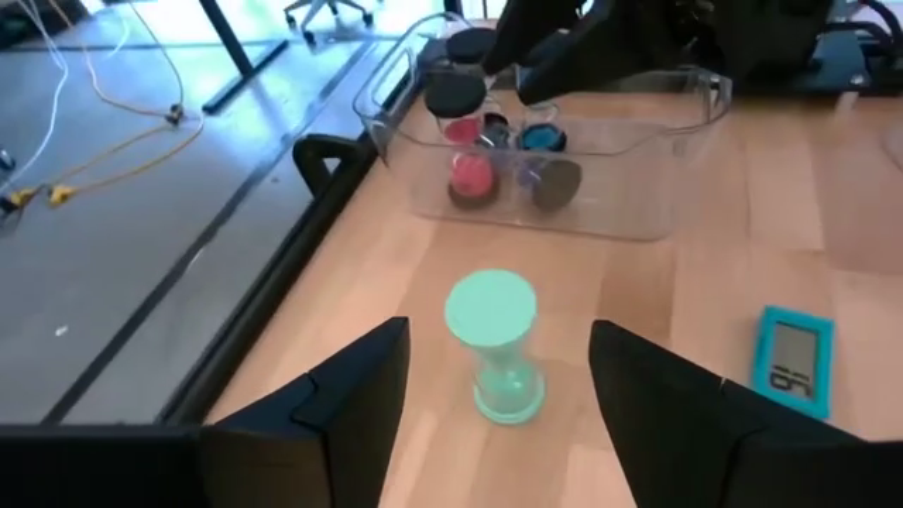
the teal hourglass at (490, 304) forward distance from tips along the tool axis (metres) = 0.101
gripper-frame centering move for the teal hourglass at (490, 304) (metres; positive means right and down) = (0.006, 0.039)
